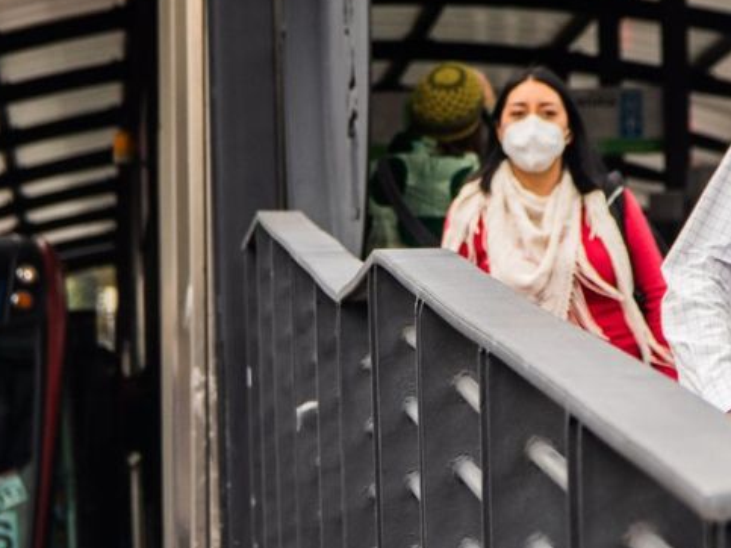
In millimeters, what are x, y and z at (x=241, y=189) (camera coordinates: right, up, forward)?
(-380, 257, 8258)

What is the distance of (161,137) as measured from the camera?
45.7 feet

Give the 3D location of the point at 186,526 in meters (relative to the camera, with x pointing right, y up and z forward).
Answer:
(-0.59, -0.83, 8.88)

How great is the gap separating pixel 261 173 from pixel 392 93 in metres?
7.89

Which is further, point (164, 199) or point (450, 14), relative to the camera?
point (450, 14)

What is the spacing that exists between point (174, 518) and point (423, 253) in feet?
17.4

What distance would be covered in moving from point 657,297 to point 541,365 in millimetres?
3891

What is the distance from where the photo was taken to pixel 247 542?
303 inches

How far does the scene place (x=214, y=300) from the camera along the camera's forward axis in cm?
865

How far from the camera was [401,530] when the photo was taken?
4.09 meters

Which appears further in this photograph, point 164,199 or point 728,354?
point 164,199

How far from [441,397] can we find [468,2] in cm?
1812

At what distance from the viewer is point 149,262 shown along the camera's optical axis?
53.9 ft

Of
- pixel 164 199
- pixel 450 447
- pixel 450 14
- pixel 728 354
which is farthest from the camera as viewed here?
pixel 450 14

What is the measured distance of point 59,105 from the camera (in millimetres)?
22484

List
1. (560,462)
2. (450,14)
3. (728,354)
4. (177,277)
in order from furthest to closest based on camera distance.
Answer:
(450,14) > (177,277) > (728,354) > (560,462)

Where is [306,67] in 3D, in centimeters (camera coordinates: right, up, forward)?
(-18, 61, 804)

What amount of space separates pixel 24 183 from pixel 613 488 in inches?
968

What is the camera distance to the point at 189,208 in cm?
934

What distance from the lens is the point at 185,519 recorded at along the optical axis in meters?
8.88

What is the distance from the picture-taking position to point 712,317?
15.1ft

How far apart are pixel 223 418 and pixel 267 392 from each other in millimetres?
1735
